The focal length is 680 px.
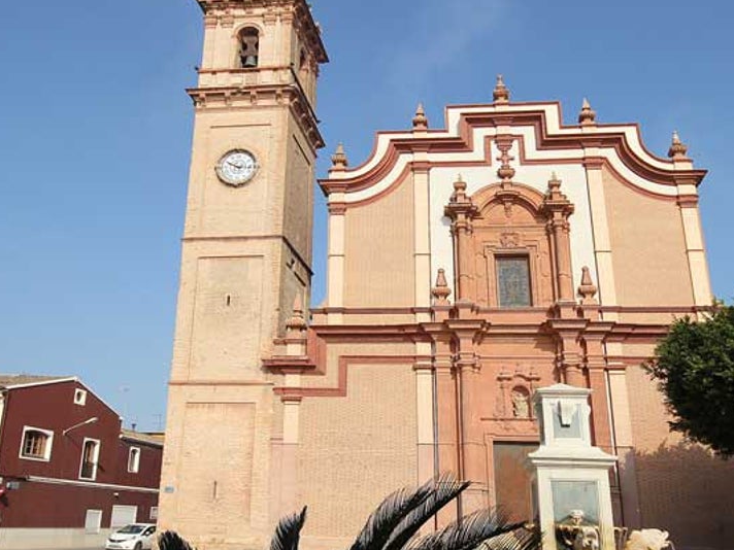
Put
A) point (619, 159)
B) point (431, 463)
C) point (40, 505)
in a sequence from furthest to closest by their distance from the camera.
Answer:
point (40, 505), point (619, 159), point (431, 463)

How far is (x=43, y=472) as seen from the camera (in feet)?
102

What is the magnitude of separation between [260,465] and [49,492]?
1574 cm

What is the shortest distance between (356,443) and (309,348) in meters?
3.38

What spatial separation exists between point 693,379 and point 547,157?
11.2 m

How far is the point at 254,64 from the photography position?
28160 millimetres

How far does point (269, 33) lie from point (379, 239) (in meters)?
9.92

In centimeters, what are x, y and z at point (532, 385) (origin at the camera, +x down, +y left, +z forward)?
(356, -532, 2152)

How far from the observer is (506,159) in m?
24.8

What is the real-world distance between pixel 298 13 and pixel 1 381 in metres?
20.6

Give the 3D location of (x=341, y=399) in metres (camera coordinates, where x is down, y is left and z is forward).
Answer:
(3.96, 0.78, 21.73)

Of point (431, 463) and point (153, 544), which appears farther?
point (153, 544)

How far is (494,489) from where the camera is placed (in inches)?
796

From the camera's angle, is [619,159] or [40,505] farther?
[40,505]

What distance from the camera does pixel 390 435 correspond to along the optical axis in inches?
832

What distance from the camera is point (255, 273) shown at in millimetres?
23569

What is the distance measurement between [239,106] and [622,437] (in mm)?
18040

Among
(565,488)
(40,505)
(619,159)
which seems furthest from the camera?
(40,505)

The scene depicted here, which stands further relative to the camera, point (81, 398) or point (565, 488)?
point (81, 398)

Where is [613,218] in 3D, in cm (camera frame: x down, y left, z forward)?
(-197, -866, 2362)

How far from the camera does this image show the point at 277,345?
2268 cm

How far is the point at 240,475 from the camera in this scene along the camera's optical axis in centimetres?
2120

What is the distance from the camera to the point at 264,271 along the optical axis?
23537mm
